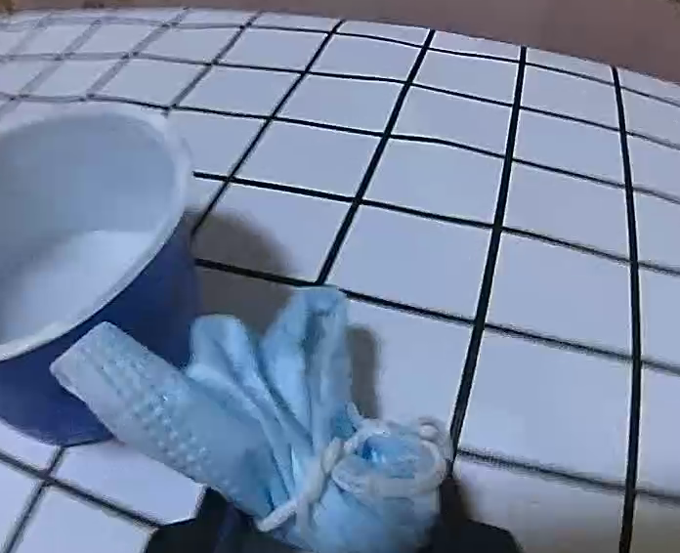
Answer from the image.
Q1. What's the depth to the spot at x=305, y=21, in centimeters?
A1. Roughly 29.1 cm.

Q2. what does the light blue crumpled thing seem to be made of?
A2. it looks like thin, soft non-woven fabric, like a disposable mask.

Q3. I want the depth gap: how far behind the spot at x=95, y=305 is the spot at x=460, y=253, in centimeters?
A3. Roughly 7.4 cm.

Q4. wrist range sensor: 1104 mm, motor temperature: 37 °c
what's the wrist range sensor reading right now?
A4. the wrist range sensor reads 1104 mm.

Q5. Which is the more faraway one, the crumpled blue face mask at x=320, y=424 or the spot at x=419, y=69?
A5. The spot at x=419, y=69.

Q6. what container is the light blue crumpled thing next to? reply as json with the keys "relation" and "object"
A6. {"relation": "next to", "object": "dark blue cup with a white inside"}

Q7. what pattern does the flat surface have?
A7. it has a grid of black lines on white.

